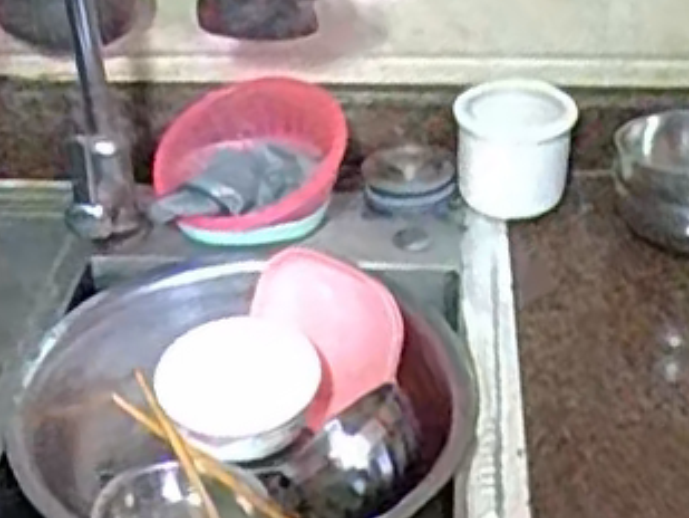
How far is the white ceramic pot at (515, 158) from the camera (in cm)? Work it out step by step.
Edge pixels: (514, 78), (514, 221)
Physical size ≈ 12.5 cm
Apparent size = 221 − 78 = 143 px
Focal length ≈ 1260 px
Distance = focal length × physical size / apparent size = 1260 × 12.5 / 143 = 110.1 cm
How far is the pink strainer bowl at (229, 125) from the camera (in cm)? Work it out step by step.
Edge pixels: (153, 157), (344, 157)
Physical size ≈ 16.8 cm
Apparent size = 344 − 153 = 191 px
Distance = focal length × physical size / apparent size = 1260 × 16.8 / 191 = 110.8 cm
